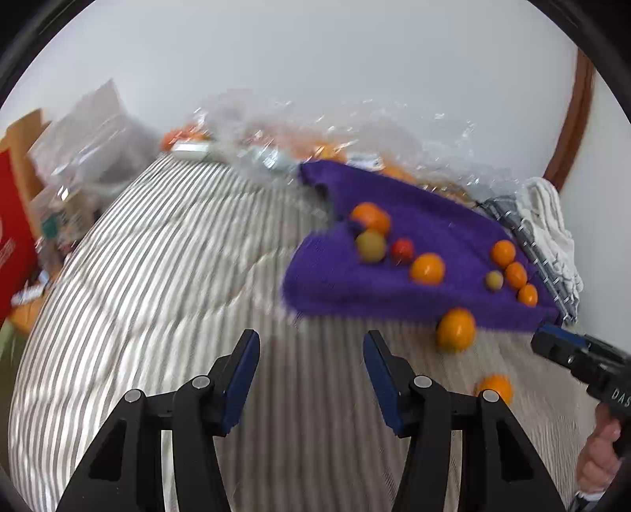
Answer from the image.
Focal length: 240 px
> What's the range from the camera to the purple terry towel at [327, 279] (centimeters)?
14.5
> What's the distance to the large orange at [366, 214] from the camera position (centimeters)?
21.0
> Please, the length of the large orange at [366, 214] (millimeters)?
39
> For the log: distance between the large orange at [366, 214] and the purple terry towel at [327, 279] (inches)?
3.8
